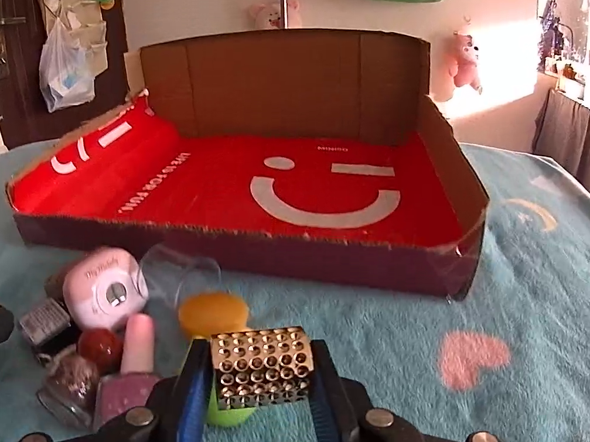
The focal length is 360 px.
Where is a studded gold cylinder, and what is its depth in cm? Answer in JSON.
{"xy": [263, 366], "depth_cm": 10.6}
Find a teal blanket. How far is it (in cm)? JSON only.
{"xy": [514, 372], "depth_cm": 15.4}
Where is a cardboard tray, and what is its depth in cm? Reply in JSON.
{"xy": [218, 165], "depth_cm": 37.2}
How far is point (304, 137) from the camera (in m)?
0.424
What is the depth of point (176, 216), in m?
0.294
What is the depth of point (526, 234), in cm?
25.4
